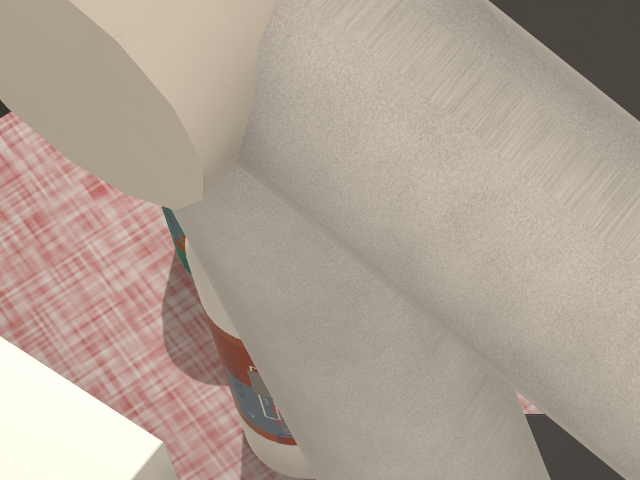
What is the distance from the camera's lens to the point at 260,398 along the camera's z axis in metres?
1.212

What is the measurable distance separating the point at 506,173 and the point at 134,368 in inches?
27.17

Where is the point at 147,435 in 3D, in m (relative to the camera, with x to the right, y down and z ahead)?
(-0.090, 0.102, 1.256)

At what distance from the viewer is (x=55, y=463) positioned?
49.36 inches

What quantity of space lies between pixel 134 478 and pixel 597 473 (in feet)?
0.789

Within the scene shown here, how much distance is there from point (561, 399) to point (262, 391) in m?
0.529

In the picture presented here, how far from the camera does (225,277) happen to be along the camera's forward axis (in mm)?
788

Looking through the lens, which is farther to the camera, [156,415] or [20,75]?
[156,415]

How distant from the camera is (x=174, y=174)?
0.693 m

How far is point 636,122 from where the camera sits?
2.292 ft

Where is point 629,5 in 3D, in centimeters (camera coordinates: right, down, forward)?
(29.3, -22.2, 228.2)

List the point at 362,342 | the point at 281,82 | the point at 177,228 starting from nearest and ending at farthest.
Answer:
the point at 281,82 < the point at 362,342 < the point at 177,228

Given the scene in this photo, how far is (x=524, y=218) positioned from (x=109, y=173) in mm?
136

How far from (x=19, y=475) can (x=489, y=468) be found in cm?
43.0

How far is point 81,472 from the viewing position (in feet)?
4.098

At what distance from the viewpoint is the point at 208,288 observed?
3.719 ft

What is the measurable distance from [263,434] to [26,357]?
0.453 ft

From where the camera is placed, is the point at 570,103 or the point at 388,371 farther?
the point at 388,371

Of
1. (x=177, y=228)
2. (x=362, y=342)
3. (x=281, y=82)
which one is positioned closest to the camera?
(x=281, y=82)

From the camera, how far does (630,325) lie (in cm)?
66.4

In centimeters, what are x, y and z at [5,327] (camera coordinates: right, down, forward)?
(-17.7, 4.9, 135.7)

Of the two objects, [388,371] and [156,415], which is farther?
[156,415]

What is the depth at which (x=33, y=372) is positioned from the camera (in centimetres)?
128.3
